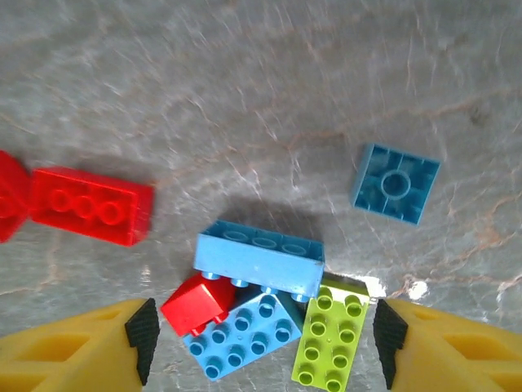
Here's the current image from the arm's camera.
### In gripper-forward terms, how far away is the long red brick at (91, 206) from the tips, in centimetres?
That'd be 9.0 centimetres.

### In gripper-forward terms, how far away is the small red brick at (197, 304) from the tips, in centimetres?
That'd be 5.5 centimetres.

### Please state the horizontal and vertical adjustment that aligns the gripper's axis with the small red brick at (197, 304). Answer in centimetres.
The sideways and vertical offset from the gripper's axis to the small red brick at (197, 304) is 3.5 centimetres left and 5.2 centimetres down.

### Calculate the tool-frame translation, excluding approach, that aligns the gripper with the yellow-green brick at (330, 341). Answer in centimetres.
Move the gripper 3.7 centimetres right and 8.1 centimetres down.

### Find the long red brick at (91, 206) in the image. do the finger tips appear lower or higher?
In the image, the finger tips appear lower than the long red brick at (91, 206).

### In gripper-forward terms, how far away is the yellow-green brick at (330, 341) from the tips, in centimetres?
That'd be 5.6 centimetres.

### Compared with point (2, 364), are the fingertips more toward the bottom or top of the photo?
The fingertips are nearer the top of the photo than point (2, 364).

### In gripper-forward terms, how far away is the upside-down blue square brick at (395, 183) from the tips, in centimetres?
That'd be 6.9 centimetres.

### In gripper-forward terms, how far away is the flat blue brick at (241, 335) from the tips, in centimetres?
That'd be 5.6 centimetres.

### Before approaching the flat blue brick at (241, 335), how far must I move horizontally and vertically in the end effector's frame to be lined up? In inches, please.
To line the gripper up with the flat blue brick at (241, 335) in its own frame, it should move 0.5 inches left and 3.0 inches down.

